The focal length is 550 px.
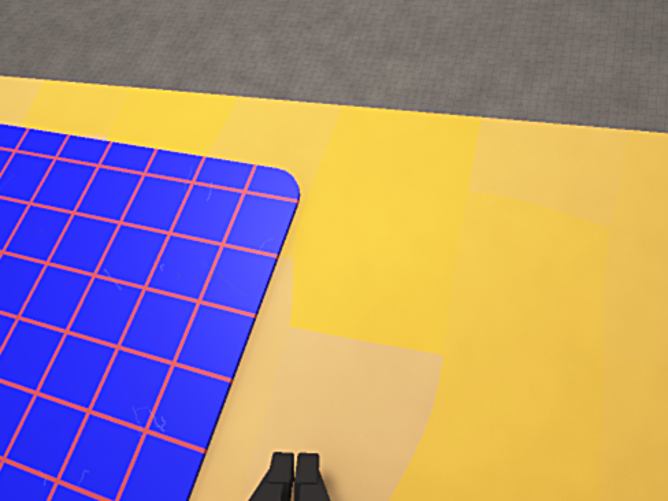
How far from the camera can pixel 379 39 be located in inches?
46.09

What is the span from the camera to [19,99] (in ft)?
0.954

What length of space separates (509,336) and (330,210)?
8.5 cm

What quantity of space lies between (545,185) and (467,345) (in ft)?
0.232

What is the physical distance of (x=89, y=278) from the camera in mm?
230

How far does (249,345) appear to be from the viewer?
0.205m

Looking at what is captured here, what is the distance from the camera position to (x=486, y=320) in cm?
19.2

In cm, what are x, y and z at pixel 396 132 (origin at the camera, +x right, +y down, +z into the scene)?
(2.7, -5.0, 23.5)

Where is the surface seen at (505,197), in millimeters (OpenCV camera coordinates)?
(66, -20, 212)

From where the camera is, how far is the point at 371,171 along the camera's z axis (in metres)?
0.228

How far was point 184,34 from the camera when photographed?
4.253ft

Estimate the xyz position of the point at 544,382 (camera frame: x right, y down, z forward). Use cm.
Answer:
(6.9, 4.4, 18.0)

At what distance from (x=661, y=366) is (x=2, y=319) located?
251 mm

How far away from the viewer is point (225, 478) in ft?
0.610

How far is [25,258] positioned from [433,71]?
99.4 centimetres

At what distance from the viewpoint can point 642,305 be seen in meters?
0.184
